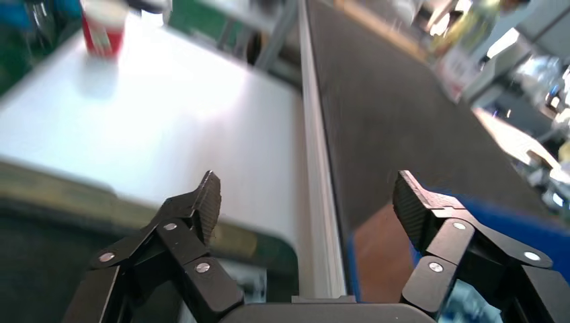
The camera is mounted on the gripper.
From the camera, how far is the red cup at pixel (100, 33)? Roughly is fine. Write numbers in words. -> Fifty-three centimetres.
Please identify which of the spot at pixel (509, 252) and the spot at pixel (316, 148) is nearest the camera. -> The spot at pixel (509, 252).
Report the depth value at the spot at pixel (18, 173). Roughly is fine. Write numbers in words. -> Thirty-eight centimetres.
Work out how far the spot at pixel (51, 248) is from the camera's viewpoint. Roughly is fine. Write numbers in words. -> Thirty-four centimetres.
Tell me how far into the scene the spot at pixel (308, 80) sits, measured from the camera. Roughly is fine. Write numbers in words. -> Fifty-three centimetres.
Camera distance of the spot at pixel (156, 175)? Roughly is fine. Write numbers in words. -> Forty-nine centimetres.
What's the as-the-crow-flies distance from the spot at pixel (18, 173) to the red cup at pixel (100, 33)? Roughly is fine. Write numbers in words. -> Thirty centimetres.
